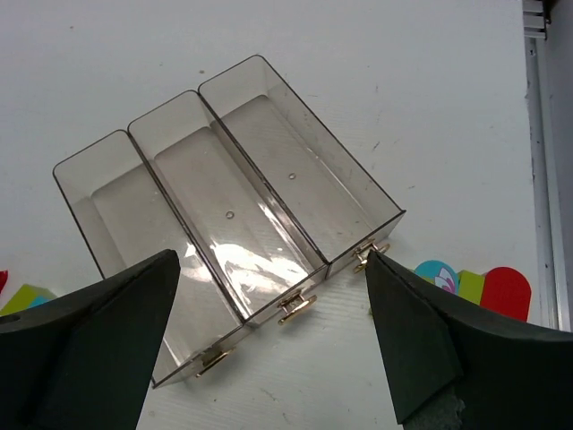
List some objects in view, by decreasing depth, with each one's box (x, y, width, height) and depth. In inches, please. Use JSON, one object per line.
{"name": "colorful toy block", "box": [458, 271, 27, 34], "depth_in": 11.8}
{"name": "colorful toy block", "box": [480, 267, 51, 55], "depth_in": 11.6}

